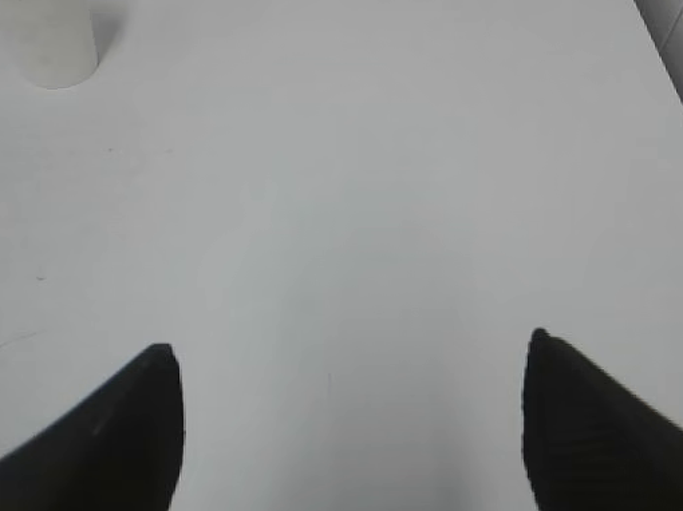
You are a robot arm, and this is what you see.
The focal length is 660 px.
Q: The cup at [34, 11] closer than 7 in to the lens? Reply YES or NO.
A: NO
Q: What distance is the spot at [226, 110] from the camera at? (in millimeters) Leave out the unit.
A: 466
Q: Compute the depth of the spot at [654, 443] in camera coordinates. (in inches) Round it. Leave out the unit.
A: 3
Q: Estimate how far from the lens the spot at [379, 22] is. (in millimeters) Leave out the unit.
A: 535
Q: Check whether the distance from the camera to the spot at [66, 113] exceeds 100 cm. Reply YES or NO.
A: NO
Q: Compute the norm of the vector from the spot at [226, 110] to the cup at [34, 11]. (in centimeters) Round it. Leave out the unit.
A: 13
